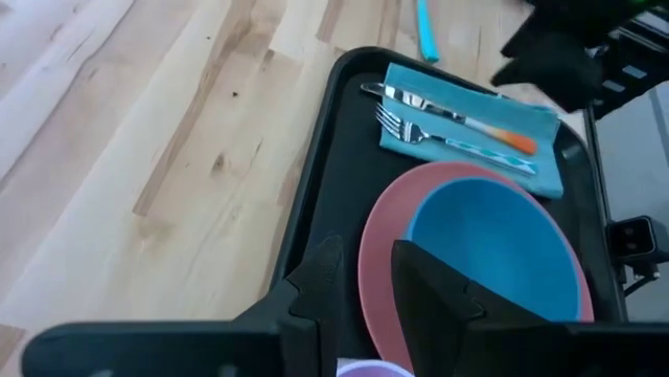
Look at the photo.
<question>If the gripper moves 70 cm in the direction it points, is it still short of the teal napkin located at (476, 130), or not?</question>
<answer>No.</answer>
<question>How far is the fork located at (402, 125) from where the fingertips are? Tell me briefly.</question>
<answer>About 29.7 cm from the fork located at (402, 125).</answer>
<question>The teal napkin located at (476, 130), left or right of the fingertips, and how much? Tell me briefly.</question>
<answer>Looks like 15.9 cm to the right.</answer>
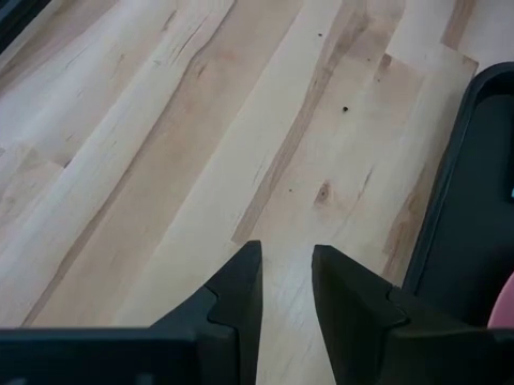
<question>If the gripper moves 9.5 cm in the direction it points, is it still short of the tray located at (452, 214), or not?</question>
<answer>Yes.</answer>
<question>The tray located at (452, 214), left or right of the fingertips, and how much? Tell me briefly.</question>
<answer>Looks like 15.2 cm to the right.</answer>
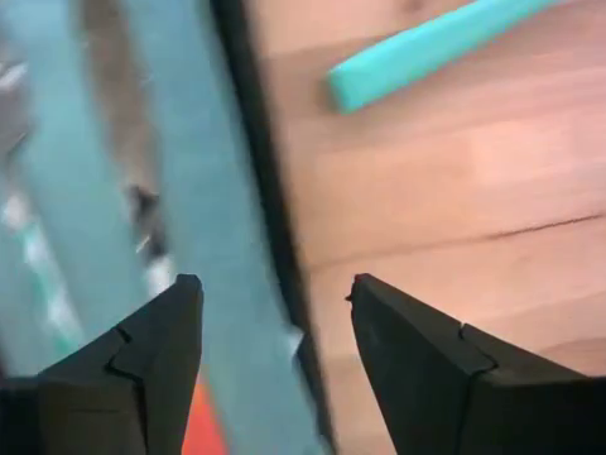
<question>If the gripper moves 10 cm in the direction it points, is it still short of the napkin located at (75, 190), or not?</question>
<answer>No.</answer>
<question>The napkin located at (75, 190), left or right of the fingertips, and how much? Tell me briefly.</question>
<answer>Looks like 8.1 cm to the left.</answer>
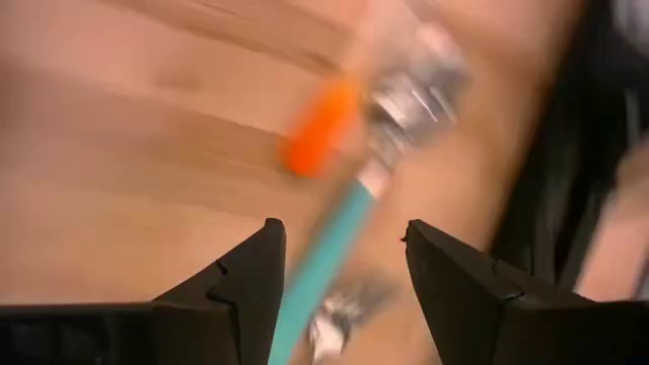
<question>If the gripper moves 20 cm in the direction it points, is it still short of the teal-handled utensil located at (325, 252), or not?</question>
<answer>No.</answer>
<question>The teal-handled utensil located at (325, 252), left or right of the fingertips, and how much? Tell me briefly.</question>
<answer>Looks like 1.0 cm to the left.</answer>
